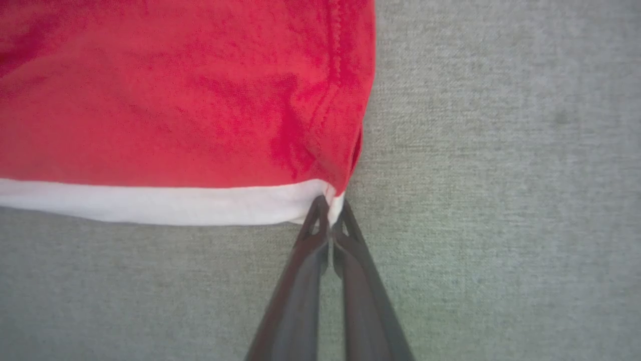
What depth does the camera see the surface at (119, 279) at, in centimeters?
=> ~10.5 cm
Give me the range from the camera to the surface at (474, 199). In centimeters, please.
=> ~9.2 cm
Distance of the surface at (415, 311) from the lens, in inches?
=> ~3.8 in
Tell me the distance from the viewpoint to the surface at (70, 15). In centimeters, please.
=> ~9.6 cm
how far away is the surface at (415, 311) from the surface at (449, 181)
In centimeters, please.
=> ~5.3 cm
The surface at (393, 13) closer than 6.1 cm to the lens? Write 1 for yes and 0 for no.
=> 0
